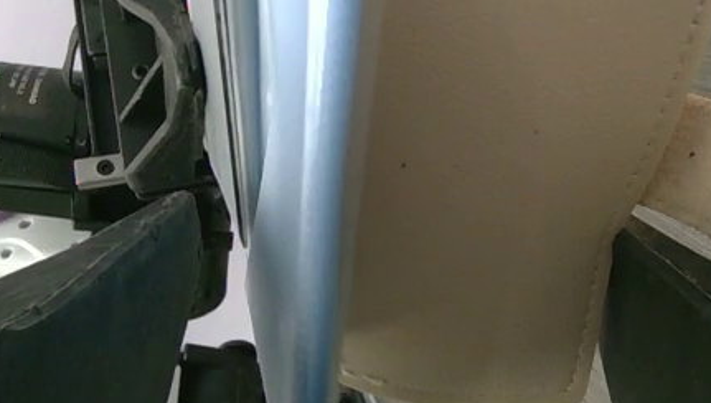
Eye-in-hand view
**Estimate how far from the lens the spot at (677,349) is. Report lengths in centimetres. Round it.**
Depth: 10 cm.

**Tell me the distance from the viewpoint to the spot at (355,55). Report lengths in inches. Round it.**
Somewhere near 3 in.

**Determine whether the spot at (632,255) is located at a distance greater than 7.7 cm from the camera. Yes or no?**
yes

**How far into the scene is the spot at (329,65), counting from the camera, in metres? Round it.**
Maybe 0.09 m.

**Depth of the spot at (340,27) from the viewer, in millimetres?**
It's about 83 mm away.

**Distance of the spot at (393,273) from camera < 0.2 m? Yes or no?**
yes

